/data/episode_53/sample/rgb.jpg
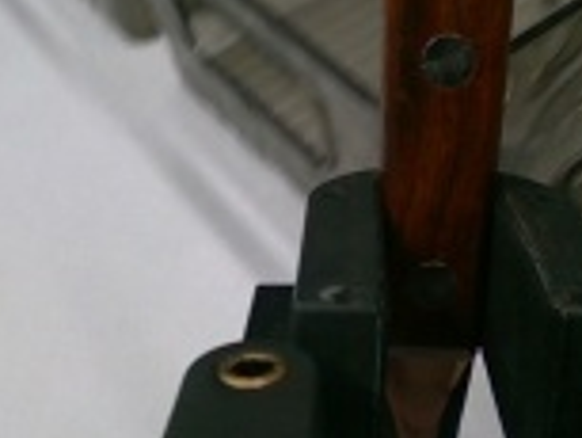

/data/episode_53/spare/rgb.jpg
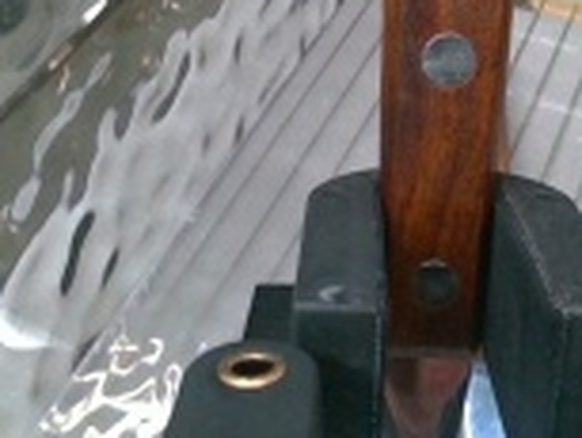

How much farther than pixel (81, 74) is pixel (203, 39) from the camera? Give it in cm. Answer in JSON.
{"answer_cm": 3.7}
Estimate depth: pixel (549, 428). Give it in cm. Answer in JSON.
{"answer_cm": 7.3}
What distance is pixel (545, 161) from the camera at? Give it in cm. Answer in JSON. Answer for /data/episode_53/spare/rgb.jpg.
{"answer_cm": 22.0}
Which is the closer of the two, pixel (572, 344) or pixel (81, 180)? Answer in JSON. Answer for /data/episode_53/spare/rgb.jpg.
{"answer": "pixel (572, 344)"}
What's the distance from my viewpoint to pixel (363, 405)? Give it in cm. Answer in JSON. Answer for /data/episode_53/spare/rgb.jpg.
{"answer_cm": 7.4}
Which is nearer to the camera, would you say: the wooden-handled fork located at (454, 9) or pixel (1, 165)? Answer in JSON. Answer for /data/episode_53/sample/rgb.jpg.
{"answer": "wooden-handled fork located at (454, 9)"}
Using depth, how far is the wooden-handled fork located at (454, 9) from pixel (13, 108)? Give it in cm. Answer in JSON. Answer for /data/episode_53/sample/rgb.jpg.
{"answer_cm": 28.3}
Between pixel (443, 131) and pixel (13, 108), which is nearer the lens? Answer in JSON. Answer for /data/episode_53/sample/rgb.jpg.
{"answer": "pixel (443, 131)"}
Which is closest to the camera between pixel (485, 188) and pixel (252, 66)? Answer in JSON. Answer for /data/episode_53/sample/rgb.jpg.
{"answer": "pixel (485, 188)"}
